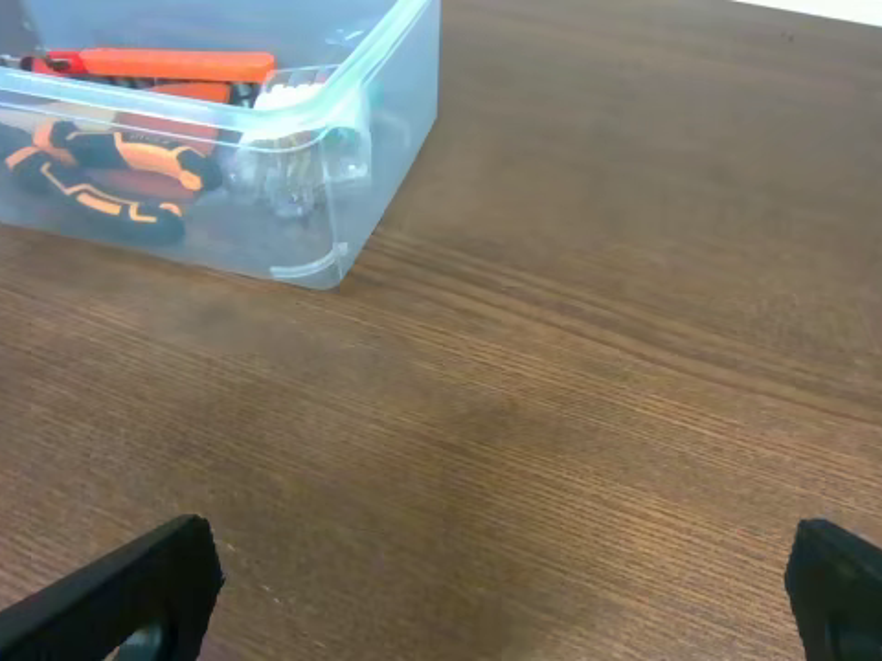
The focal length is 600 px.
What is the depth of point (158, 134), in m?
0.23
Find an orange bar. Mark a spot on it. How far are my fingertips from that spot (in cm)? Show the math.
Where the fingertips would meet: at (495, 546), depth ~ 9.5 cm
Orange bar: at (136, 63), depth ~ 37.2 cm
Forward = object depth - fingertip depth = 37.2 - 9.5 = 27.7 cm
Right of the fingertips ~ -22.6 cm
Down from the fingertips ~ -20.2 cm
Straight-line distance = sqrt(forward**2 + right**2 + down**2) = sqrt(27.7**2 + (-22.6)**2 + (-20.2)**2) = 41.1 cm
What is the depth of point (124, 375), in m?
0.25
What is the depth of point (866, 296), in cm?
29.7
